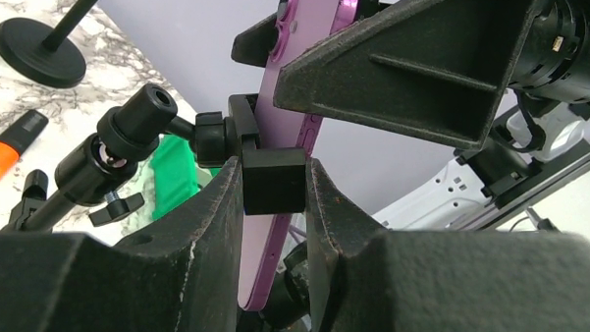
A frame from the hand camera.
left/right shift for the purple phone = right: 1.6 cm
the purple phone depth = 15.3 cm
